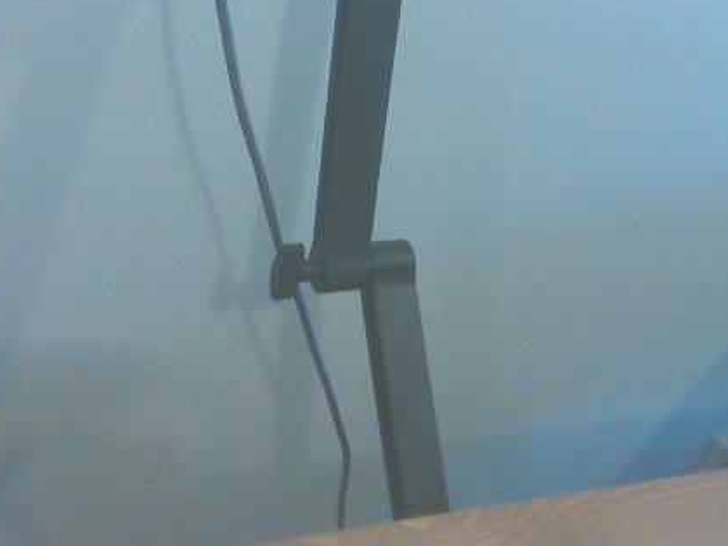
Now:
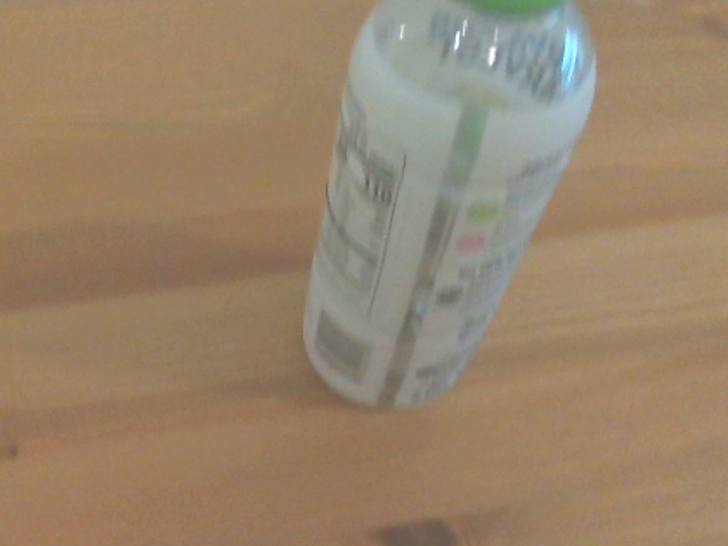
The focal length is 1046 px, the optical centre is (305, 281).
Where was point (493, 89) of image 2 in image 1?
out of view
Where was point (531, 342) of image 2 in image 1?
out of view
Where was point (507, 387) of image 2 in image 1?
out of view
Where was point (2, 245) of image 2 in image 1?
out of view
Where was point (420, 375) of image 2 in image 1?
out of view
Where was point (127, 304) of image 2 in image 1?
out of view
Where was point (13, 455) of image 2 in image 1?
out of view
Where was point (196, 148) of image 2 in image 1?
out of view
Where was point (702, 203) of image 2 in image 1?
out of view
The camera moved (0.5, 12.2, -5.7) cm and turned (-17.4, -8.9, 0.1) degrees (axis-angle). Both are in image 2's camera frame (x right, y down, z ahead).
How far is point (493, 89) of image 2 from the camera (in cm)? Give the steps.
In image 1: out of view, so can't triangulate
Depth ≈ 25.2 cm
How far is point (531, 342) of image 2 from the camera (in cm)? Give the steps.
In image 1: out of view, so can't triangulate
Depth ≈ 38.6 cm
